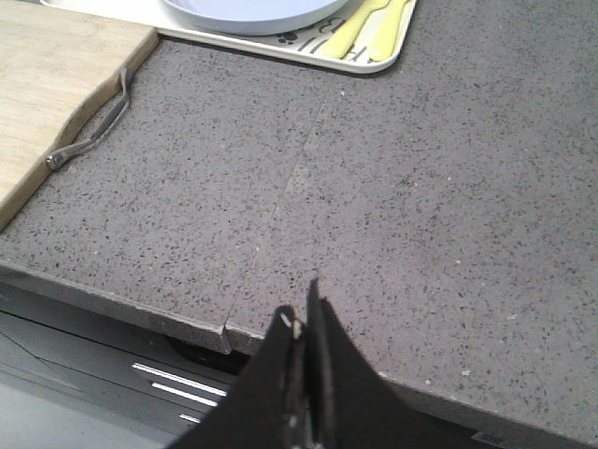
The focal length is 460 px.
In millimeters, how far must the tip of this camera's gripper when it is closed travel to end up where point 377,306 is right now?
179

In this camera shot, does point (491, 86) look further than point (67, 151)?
Yes

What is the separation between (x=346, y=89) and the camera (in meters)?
0.406

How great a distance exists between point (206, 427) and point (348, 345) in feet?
0.112

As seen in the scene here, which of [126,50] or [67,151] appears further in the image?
[126,50]

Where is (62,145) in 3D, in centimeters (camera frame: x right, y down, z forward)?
(-18.1, -5.3, 35.9)

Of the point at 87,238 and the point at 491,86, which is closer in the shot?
the point at 87,238

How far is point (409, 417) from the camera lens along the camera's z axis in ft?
0.221

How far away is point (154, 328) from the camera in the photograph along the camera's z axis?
0.998 feet

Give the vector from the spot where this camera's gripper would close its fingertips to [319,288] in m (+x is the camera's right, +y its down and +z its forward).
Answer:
(0.012, 0.016, 0.177)

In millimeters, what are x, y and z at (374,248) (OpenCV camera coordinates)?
(53, 24, 311)

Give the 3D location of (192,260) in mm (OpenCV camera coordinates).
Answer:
(-69, 31, 307)

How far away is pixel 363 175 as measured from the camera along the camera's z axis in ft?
1.141

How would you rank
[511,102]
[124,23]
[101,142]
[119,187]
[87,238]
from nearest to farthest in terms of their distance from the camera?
[87,238] < [119,187] < [101,142] < [511,102] < [124,23]

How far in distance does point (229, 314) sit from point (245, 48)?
258mm

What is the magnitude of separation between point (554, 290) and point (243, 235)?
8.01 inches

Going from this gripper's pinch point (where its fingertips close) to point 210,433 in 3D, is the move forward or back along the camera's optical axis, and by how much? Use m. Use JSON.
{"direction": "back", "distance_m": 0.052}

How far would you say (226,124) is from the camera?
15.00 inches

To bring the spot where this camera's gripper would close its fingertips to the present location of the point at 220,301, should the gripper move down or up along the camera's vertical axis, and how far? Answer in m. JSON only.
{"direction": "down", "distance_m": 0.023}

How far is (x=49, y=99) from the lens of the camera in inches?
14.91

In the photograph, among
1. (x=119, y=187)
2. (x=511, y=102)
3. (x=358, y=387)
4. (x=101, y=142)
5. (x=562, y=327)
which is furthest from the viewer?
(x=511, y=102)

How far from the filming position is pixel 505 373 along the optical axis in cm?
26.2

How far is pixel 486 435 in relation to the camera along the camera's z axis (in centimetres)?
28.6

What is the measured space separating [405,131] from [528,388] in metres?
0.206

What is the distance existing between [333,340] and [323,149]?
11.12 inches

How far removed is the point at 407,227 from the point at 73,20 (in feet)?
1.221

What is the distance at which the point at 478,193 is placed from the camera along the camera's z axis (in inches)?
13.29
